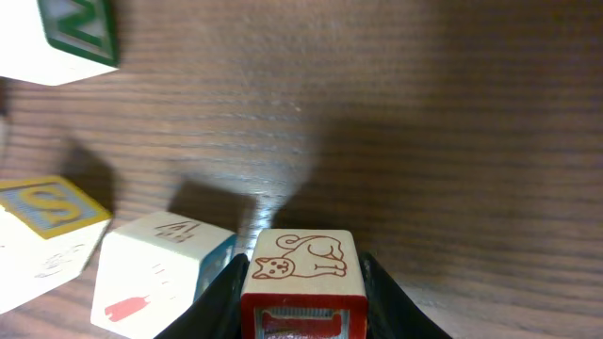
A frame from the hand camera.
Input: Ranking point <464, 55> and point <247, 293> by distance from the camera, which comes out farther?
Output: point <464, 55>
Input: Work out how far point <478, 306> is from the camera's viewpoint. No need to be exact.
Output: 4 inches
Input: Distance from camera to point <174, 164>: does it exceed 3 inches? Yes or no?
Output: yes
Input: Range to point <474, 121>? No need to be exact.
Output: 4 inches
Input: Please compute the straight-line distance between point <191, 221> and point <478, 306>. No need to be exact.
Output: 4 inches
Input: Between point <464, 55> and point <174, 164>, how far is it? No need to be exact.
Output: 4 inches
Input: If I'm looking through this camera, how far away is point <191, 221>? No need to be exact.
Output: 4 inches
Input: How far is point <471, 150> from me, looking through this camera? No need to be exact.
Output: 4 inches
